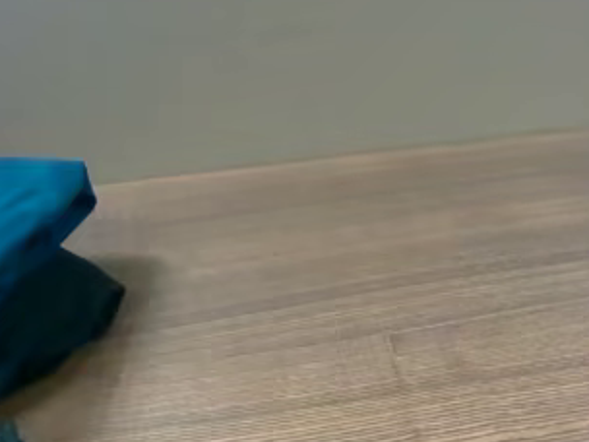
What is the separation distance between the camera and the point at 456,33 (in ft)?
1.88

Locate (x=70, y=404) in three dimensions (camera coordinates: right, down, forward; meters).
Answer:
(-0.125, 0.103, 0.362)

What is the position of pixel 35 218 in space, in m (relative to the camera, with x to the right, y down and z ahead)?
(-0.145, -0.002, 0.364)

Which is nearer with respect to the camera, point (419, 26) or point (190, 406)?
point (190, 406)

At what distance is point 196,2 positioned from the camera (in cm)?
54.7

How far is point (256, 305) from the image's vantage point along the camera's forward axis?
0.43 m

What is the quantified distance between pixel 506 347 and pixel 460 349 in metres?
0.03

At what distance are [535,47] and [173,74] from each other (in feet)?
1.11

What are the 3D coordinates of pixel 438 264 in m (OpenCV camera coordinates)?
(0.104, 0.031, 0.444)

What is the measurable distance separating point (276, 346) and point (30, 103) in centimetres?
35.1

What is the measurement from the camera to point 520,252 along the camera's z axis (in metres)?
0.45

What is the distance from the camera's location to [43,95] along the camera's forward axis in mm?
582

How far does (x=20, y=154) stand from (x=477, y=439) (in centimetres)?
49.1

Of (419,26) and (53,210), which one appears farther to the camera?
(419,26)

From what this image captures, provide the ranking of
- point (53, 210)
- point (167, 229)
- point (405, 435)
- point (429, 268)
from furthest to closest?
point (167, 229)
point (429, 268)
point (53, 210)
point (405, 435)

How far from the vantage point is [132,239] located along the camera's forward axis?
1.718 feet

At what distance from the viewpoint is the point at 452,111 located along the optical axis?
61.2 cm

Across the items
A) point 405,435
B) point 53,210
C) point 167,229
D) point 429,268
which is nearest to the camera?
point 405,435

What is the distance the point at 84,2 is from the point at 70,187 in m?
0.22

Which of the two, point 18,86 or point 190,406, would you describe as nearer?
point 190,406

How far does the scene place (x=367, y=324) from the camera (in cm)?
39.5

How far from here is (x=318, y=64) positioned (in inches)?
22.85

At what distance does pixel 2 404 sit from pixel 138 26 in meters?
0.33
